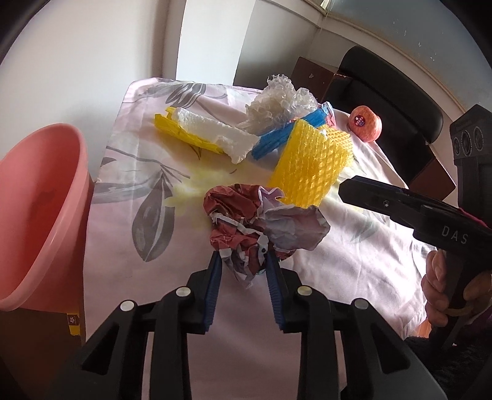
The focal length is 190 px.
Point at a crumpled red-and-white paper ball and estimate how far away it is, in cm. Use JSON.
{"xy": [246, 222], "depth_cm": 12.9}
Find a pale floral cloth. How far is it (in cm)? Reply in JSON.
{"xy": [354, 265], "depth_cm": 16.3}
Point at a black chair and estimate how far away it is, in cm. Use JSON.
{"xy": [384, 102], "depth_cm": 77.5}
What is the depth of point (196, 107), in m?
0.25
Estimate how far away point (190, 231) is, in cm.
14.6
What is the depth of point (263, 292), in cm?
13.1
